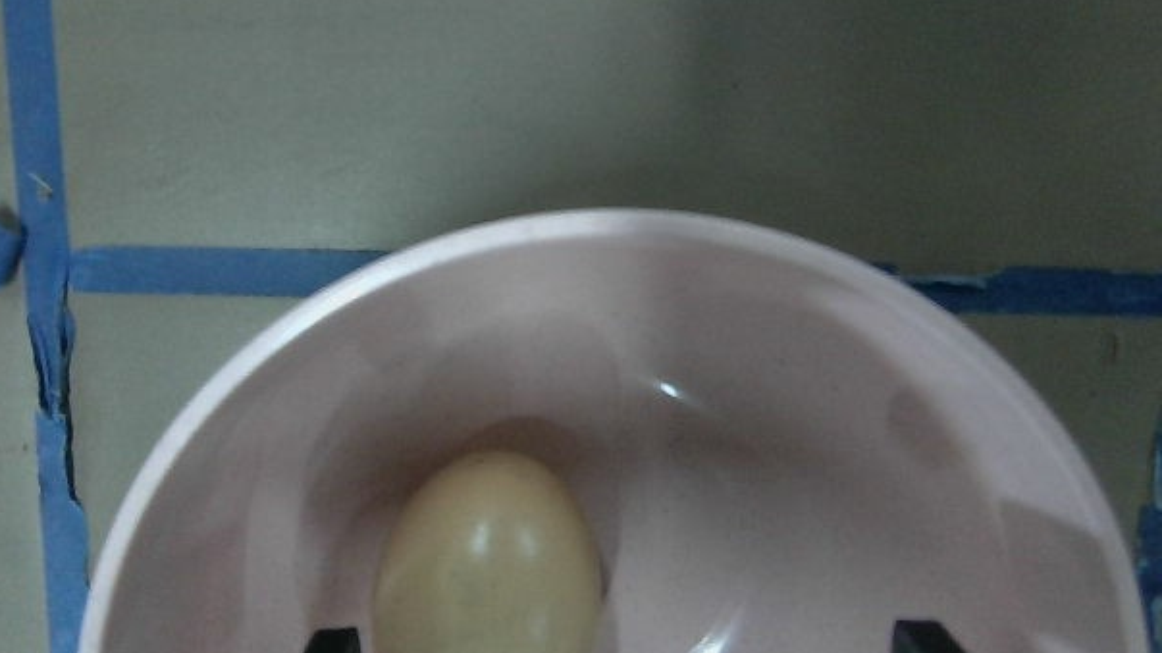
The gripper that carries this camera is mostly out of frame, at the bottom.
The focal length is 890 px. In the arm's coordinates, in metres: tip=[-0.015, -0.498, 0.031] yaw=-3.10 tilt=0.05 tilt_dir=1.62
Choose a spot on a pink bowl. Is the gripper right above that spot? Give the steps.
Pink bowl: pixel (804, 463)
Where the gripper would land: (609, 582)
Offset right in the picture ≈ 0.037 m
Offset up in the picture ≈ 0.028 m
Picture right, in the arm's axes = (cos(yaw), sin(yaw)) = (cos(-3.10), sin(-3.10)) = (-0.999, -0.042)
Picture up, in the arm's axes = (-sin(yaw), cos(yaw)) = (0.042, -0.999)
Move = offset right × picture right + offset up × picture up = 0.037 × (-0.999, -0.042) + 0.028 × (0.042, -0.999) = (-0.036, -0.030) m
Goal = tip + move = (-0.015, -0.498) + (-0.036, -0.030) = (-0.051, -0.528) m
Length of the move = √((-0.036)² + (-0.030)²) = 0.047 m
Lined up (within 0.02 m)? 0.047 ≥ 0.02, so no
